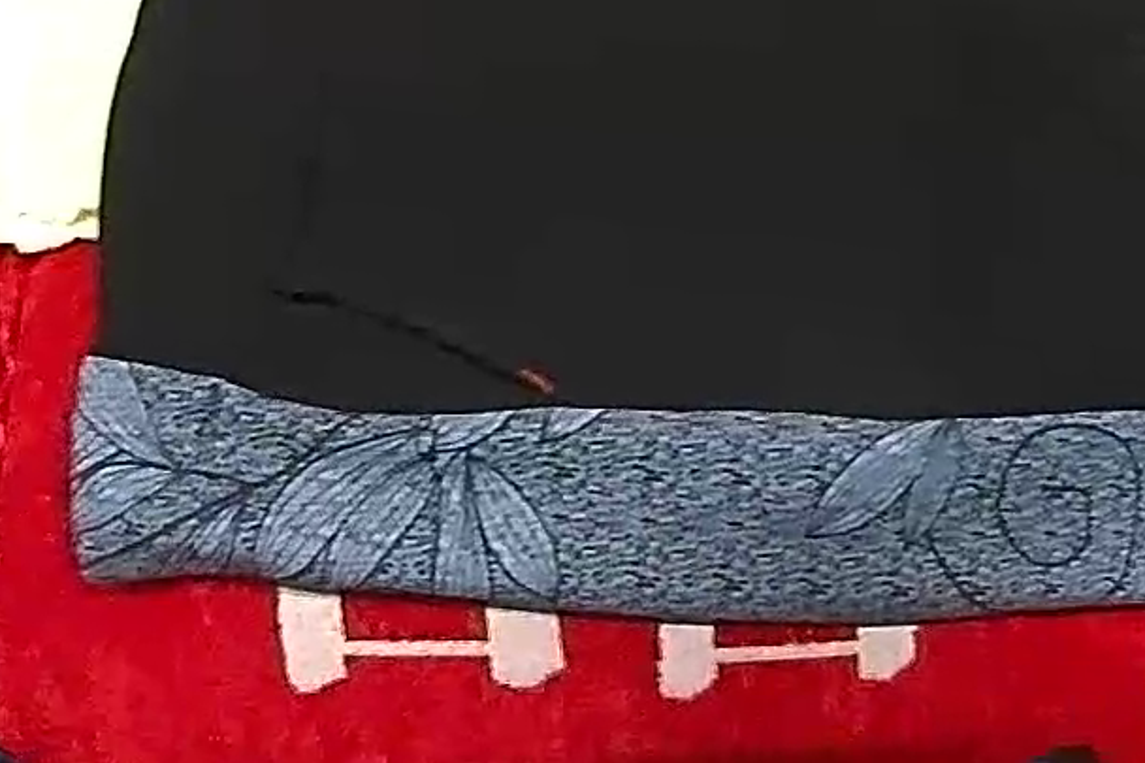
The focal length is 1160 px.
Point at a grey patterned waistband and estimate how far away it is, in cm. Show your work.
Pixel: (686, 519)
Opposite edges: (907, 620), (913, 420)
Span in pixels = √((913 − 907)² + (620 − 420)²) = 200 px
True span ≈ 5.8 cm
Distance from the camera = focal length × true span / span in pixels = 1160 × 5.8 / 200 = 33.6 cm
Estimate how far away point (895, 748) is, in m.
0.342
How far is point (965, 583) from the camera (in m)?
0.317
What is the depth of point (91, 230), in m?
0.363
